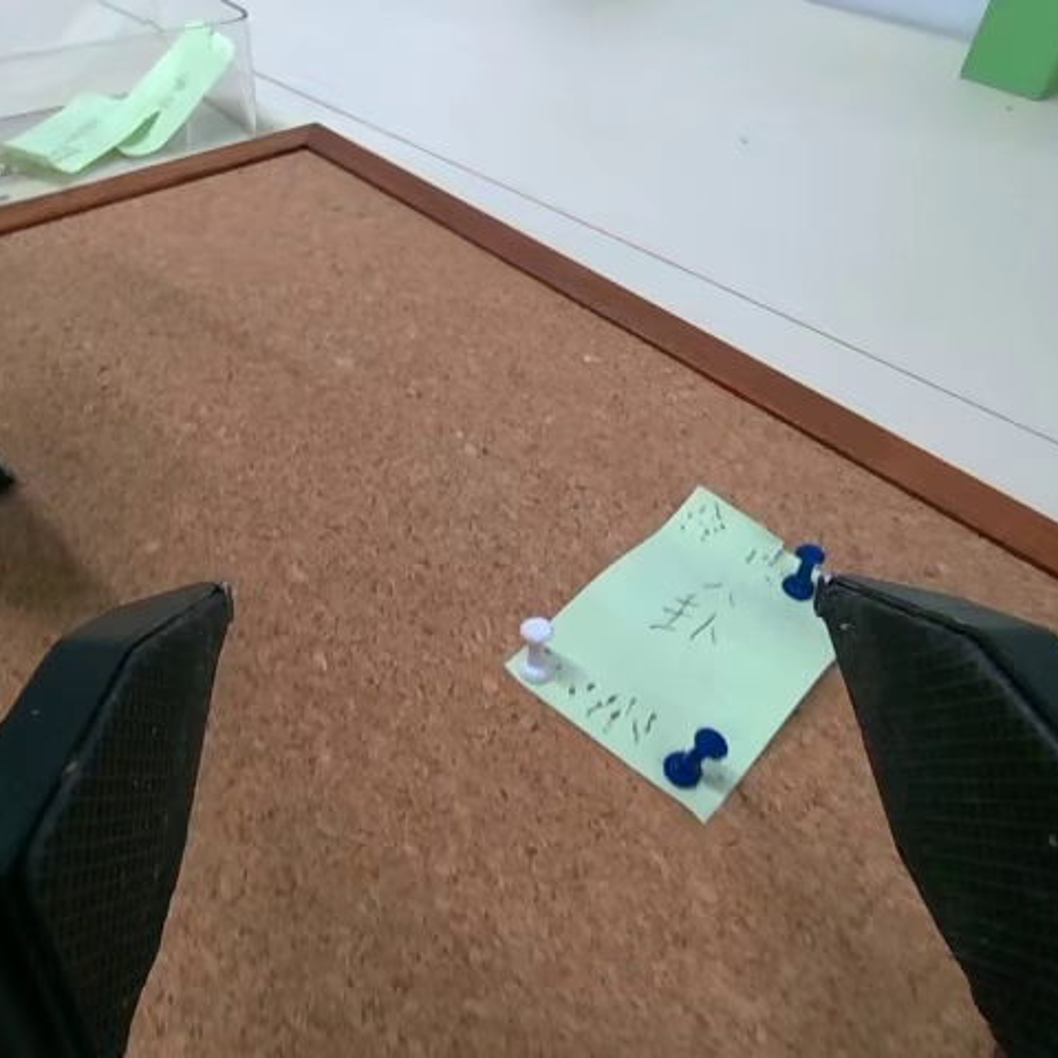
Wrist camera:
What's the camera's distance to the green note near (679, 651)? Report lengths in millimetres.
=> It's about 184 millimetres away.
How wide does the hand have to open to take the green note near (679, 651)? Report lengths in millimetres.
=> Just about 49 millimetres.
